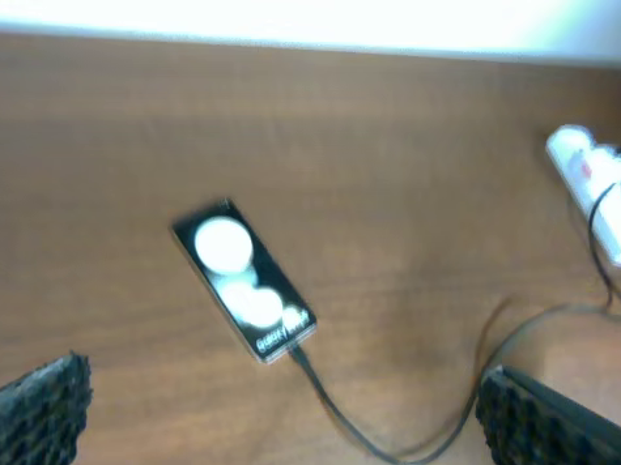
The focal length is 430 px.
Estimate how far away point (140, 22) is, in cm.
54.1
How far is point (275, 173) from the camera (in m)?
0.494
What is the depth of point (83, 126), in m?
0.461
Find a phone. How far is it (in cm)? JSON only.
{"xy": [264, 307], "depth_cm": 41.0}
